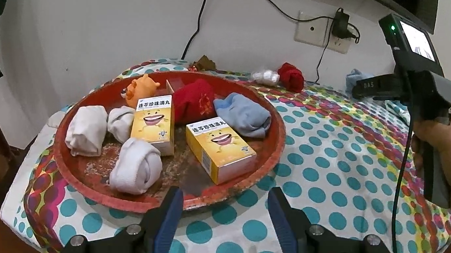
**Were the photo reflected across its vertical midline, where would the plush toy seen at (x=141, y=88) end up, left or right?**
Right

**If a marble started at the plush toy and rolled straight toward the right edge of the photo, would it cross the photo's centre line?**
Yes

